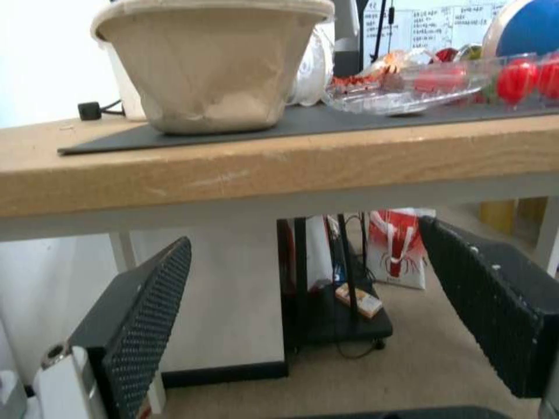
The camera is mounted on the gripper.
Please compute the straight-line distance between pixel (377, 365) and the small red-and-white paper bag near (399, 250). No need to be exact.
approximately 47 cm
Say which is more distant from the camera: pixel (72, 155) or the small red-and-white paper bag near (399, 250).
the small red-and-white paper bag near (399, 250)
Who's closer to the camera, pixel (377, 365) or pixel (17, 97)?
pixel (17, 97)
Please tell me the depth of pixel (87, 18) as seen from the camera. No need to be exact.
approximately 71 cm
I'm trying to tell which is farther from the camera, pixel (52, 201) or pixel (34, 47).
pixel (34, 47)
